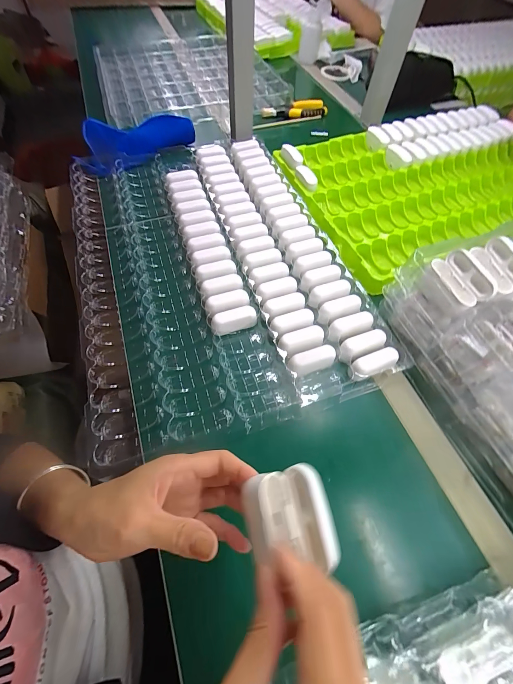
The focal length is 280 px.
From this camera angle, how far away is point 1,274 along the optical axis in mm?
748

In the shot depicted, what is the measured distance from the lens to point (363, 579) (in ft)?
1.03

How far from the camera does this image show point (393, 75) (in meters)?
0.60

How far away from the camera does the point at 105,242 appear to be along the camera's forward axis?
468mm

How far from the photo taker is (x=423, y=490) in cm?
32.8

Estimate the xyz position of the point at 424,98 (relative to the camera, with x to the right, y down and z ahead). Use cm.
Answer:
(45.9, -66.5, 76.2)

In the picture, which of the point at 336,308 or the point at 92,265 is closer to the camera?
the point at 336,308

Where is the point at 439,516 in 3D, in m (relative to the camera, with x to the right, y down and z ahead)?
(0.204, 0.195, 0.311)

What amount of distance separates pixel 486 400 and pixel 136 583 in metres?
0.49

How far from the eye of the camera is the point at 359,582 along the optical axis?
31.3cm

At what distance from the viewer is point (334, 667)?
0.12 meters

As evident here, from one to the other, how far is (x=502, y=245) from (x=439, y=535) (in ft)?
1.10

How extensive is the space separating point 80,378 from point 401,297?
1018mm

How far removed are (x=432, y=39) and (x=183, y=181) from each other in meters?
1.09

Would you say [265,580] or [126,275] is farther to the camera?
[126,275]

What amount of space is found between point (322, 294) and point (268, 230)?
0.502 ft

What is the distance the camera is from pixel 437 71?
0.74 meters

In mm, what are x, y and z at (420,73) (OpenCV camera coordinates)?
(439, -719, 746)

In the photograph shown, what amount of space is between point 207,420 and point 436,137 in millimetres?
759

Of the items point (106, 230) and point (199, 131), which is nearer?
point (106, 230)

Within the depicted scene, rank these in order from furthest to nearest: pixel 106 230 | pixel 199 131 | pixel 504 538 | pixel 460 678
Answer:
1. pixel 199 131
2. pixel 106 230
3. pixel 504 538
4. pixel 460 678

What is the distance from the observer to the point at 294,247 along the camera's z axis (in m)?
0.45

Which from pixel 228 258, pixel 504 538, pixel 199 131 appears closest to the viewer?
pixel 504 538
